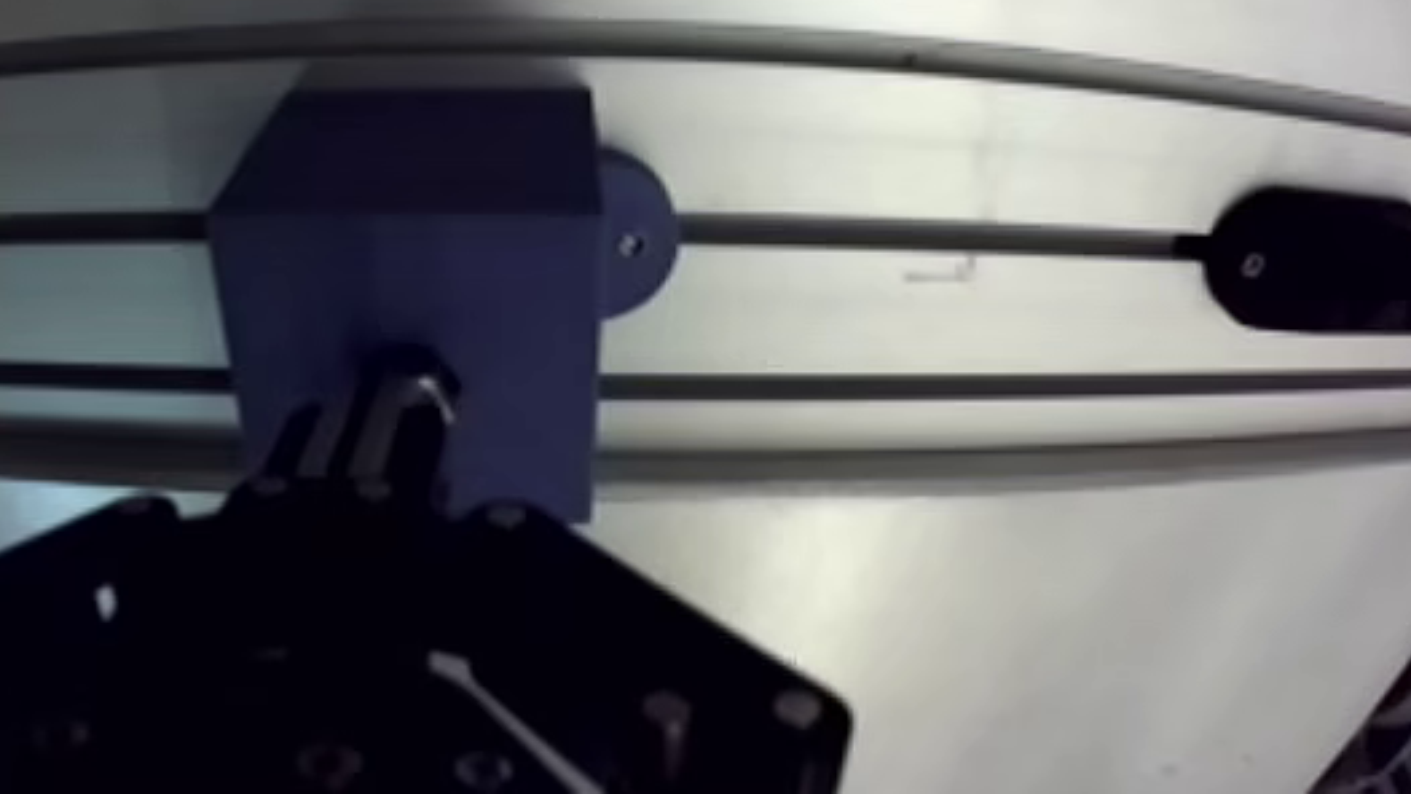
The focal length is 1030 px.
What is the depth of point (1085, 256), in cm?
26.7
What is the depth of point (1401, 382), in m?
0.29
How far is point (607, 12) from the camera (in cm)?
23.2
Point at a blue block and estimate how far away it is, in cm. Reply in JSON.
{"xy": [403, 221], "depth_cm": 18.5}
